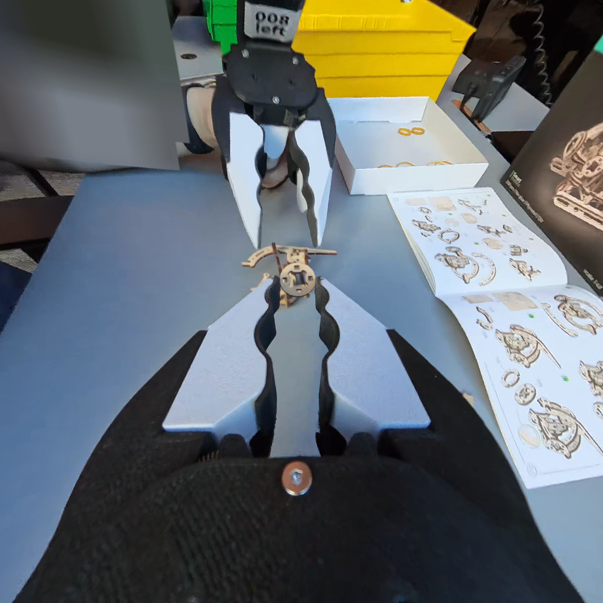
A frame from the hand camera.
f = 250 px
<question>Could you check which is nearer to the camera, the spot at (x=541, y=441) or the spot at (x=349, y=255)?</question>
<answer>the spot at (x=541, y=441)</answer>
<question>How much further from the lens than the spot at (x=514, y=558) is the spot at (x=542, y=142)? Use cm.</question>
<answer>roughly 24.2 centimetres</answer>
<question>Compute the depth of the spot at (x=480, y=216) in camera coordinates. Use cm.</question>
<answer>roughly 30.3 centimetres</answer>
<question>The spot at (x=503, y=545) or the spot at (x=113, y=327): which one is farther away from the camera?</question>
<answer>the spot at (x=113, y=327)</answer>
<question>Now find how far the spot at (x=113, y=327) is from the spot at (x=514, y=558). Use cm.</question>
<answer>roughly 26.1 centimetres</answer>
